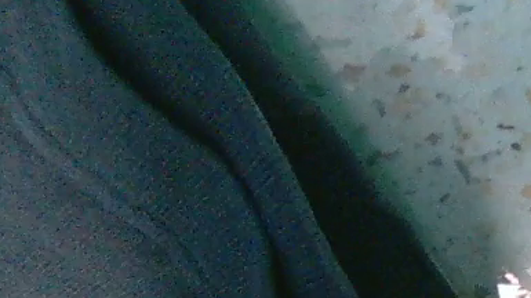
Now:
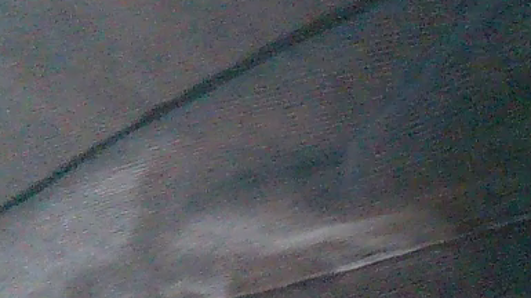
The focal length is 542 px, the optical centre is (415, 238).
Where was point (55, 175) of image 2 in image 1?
out of view
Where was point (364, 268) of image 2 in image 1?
out of view
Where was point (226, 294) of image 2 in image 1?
out of view
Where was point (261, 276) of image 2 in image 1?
out of view
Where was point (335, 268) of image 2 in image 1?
out of view
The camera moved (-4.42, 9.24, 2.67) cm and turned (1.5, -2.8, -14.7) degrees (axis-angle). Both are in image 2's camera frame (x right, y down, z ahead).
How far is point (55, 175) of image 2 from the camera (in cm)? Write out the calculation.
In image 1: out of view, so can't triangulate
Estimated depth ≈ 14.4 cm
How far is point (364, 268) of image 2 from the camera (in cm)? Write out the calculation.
In image 1: out of view, so can't triangulate
Estimated depth ≈ 11.9 cm
